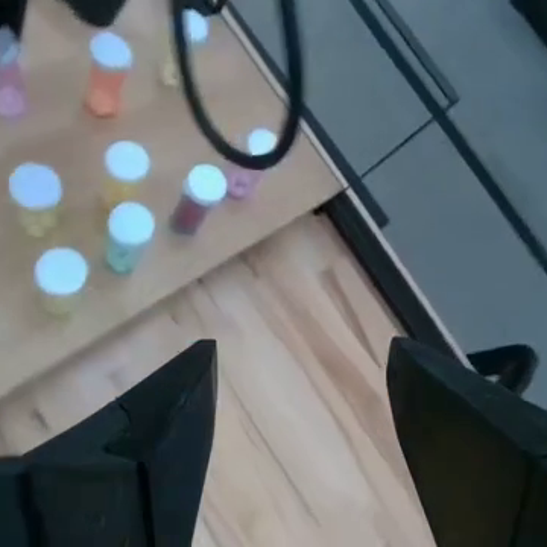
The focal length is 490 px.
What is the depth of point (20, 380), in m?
0.295
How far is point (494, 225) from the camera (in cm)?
180.4
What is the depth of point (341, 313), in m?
0.454
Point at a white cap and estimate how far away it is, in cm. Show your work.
Position in the image: (61, 265)
Edge pixels: (35, 271), (88, 271)
Apparent size = 88 - 35 = 53 px
Physical size ≈ 2.7 cm
Depth = focal length * physical size / apparent size = 490 * 2.7 / 53 = 25.0 cm
